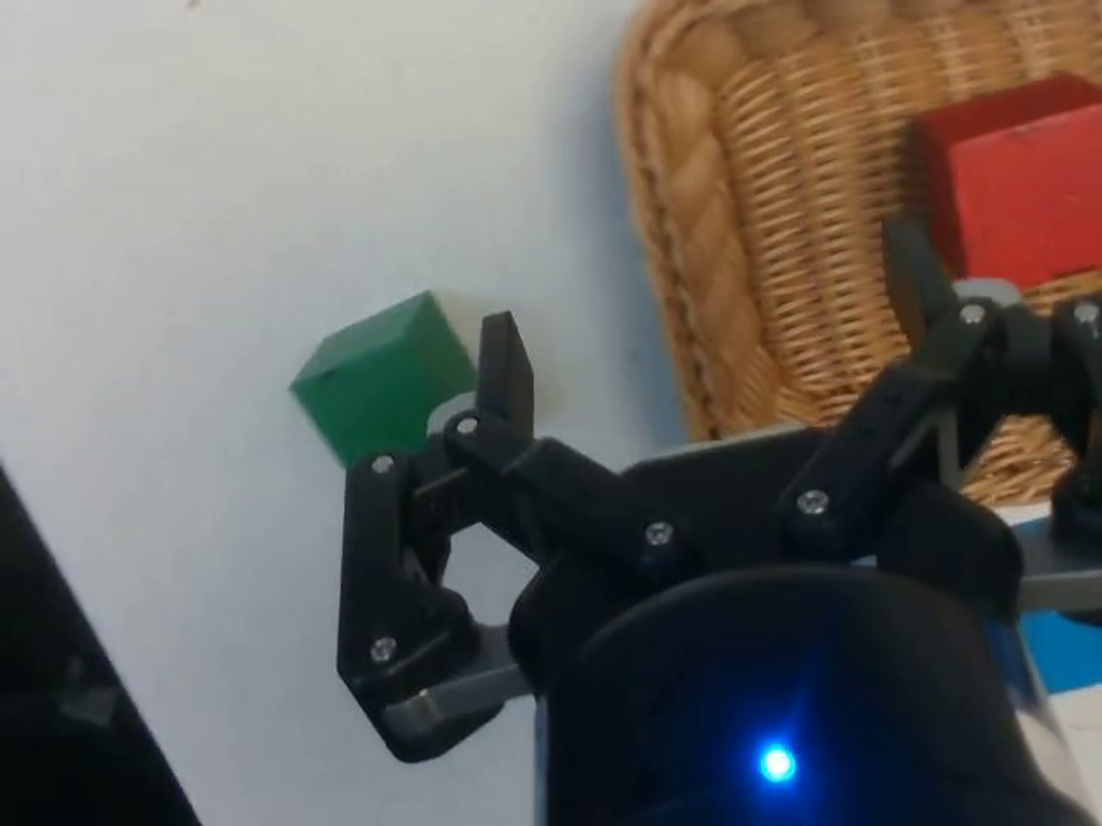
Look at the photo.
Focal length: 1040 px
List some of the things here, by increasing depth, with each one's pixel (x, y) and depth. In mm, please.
red block: [1015, 176]; 309 mm
wicker basket: [767, 145]; 362 mm
green cube: [372, 386]; 380 mm

